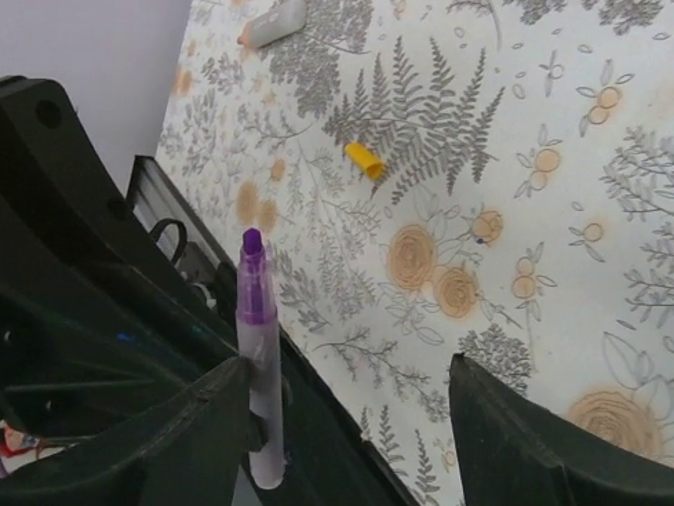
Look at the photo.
To switch this shot from landscape to portrait, suppose you rotate it a quarter turn to the left, counterclockwise. Would the yellow cap at (361, 156) then sit above or below the purple pen at (258, 310)? Answer: Above
Using a camera frame where z increases straight out from the lens, is the z value of the yellow cap at (361, 156) larger than that of the purple pen at (258, 310)? Answer: Yes
Measuring how far the purple pen at (258, 310) is from the yellow cap at (361, 156), with the tape's end hooked on the yellow cap at (361, 156), which way does the tape run across the photo: right or left? Answer: Left
